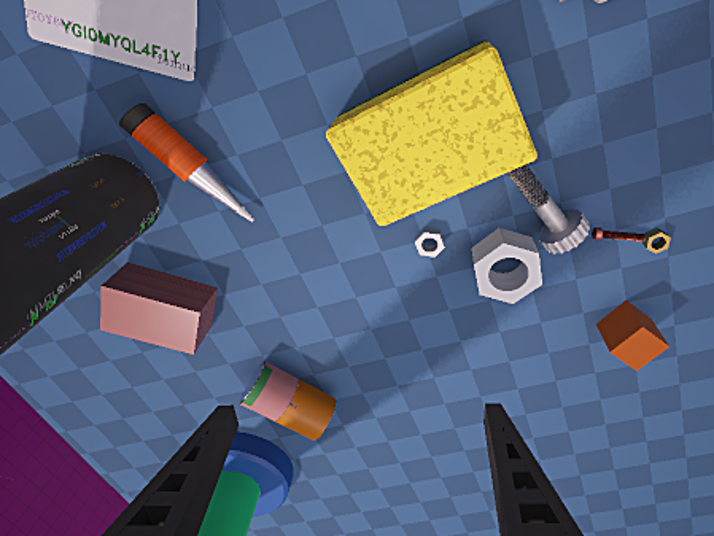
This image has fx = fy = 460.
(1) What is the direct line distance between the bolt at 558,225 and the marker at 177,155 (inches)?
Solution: ~8.5 inches
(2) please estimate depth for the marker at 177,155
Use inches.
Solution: ~10.4 inches
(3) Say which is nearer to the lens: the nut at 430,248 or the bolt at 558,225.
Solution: the bolt
